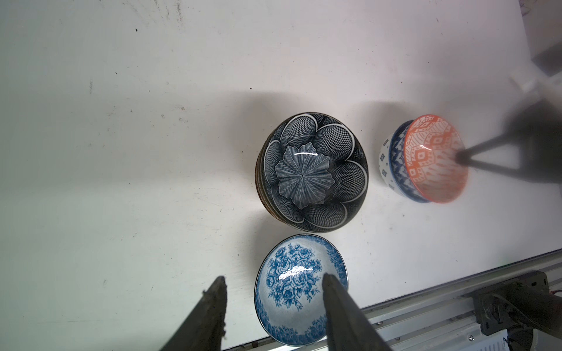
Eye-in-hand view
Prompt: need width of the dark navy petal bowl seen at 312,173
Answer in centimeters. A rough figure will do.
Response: Around 11 cm.

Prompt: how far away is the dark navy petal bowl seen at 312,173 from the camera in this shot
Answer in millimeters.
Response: Around 241 mm.

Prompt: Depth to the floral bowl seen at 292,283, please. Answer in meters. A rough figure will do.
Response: Around 0.28 m.

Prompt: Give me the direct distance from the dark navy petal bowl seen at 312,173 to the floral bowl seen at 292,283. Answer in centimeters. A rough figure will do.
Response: Around 15 cm.

